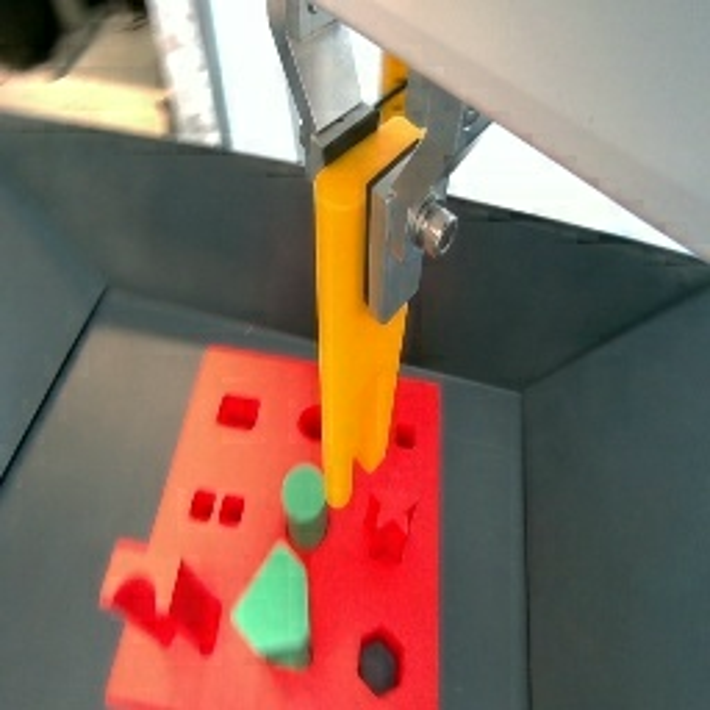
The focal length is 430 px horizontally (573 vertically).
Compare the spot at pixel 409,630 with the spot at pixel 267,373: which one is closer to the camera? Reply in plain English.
Pretty sure it's the spot at pixel 409,630.
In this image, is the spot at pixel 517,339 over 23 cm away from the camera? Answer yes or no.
Yes.
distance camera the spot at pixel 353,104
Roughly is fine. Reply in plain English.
13 cm from the camera.
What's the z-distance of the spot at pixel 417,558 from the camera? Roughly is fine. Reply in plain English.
Roughly 34 cm.
